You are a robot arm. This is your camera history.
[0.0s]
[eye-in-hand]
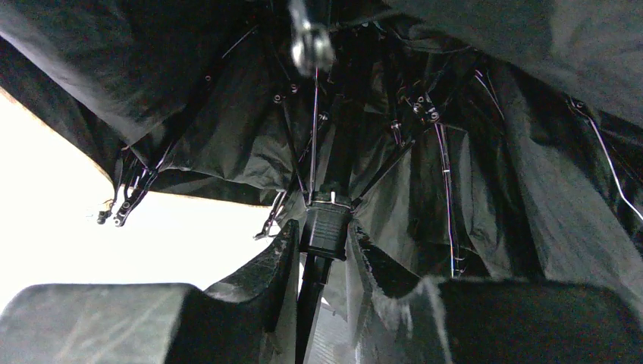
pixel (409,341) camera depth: 3cm
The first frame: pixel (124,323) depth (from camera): 3cm
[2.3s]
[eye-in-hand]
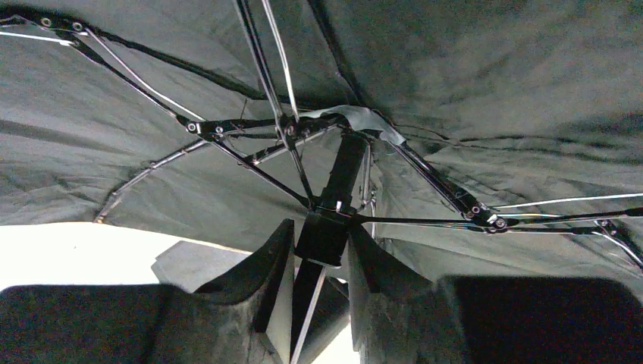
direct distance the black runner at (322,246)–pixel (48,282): 60cm
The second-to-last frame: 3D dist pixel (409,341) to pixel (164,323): 2cm
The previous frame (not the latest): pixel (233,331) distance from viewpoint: 3cm
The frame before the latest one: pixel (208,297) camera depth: 3cm
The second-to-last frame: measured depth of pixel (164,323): 3cm
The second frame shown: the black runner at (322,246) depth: 14cm
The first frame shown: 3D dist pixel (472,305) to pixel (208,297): 3cm
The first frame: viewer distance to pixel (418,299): 3cm
